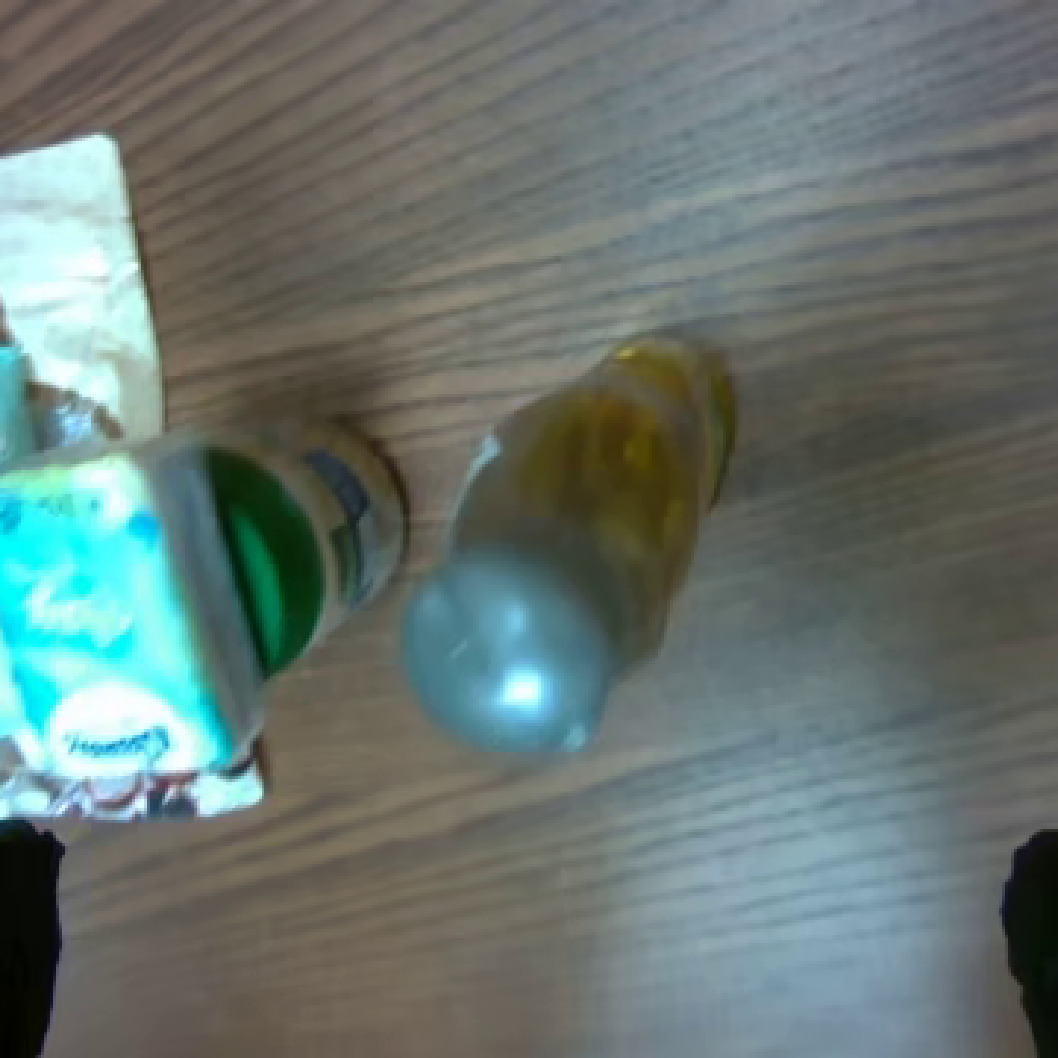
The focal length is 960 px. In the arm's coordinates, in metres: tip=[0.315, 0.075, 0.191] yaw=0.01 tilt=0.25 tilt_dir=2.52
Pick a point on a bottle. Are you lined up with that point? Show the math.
Bottle: at (539, 606)
Going straight down, the gripper lands at: (609, 706)
Error right in the picture ≈ -0.009 m
Error up in the picture ≈ 0.015 m
Picture right, in the arm's axes = (cos(yaw), sin(yaw)) = (cos(0.01), sin(0.01)) = (1.000, 0.010)
Picture up, in the arm's axes = (-sin(yaw), cos(yaw)) = (-0.010, 1.000)
Move = error right · picture right + error up · picture up = -0.009 · (1.000, 0.010) + 0.015 · (-0.010, 1.000) = (-0.009, 0.015) m
Goal = tip + move = (0.315, 0.075) + (-0.009, 0.015) = (0.306, 0.090) m
Distance to move = √((-0.009)² + 0.015²) = 0.017 m
Lined up (within 0.02 m)? 0.017 < 0.02, so yes
